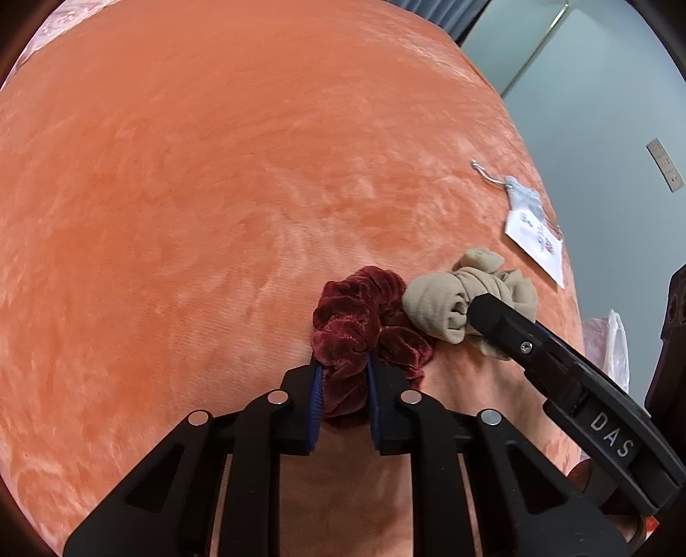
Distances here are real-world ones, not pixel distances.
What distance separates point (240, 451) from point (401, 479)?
11.2cm

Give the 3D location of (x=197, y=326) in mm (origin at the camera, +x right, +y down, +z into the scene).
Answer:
(-71, 23, 113)

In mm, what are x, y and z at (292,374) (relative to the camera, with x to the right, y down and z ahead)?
(-19, 36, 93)

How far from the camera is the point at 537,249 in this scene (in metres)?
0.22

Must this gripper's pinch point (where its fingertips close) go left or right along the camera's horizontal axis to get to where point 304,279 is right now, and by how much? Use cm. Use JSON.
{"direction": "left", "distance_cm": 2.1}

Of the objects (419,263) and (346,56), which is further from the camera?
(346,56)

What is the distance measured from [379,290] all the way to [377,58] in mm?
367

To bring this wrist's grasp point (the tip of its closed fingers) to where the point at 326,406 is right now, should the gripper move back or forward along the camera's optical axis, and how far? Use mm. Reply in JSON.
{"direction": "back", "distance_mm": 30}

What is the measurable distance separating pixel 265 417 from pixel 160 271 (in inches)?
3.82

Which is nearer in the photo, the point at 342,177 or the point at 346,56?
the point at 342,177

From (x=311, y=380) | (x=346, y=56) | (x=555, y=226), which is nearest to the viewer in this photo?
(x=311, y=380)

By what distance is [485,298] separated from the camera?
115 mm

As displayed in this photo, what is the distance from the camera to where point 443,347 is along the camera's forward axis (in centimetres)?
15.6

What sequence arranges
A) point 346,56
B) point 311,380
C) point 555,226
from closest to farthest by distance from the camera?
point 311,380, point 346,56, point 555,226

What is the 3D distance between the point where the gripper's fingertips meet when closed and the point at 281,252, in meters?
0.06

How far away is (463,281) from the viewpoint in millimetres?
126

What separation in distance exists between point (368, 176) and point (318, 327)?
12.3cm

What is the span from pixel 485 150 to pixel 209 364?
1.185 ft

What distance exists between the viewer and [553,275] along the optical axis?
0.719 ft

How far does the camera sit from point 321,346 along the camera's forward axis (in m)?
0.10

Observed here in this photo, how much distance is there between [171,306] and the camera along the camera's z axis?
111 mm

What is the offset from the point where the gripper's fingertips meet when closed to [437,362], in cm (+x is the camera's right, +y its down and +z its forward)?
(5.8, 1.7, 2.0)

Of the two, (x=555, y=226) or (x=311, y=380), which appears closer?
(x=311, y=380)

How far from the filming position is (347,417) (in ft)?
0.40

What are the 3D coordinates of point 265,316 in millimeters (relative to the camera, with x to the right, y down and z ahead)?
(-39, 19, 127)

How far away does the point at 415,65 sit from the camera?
321mm

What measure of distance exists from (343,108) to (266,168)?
111mm
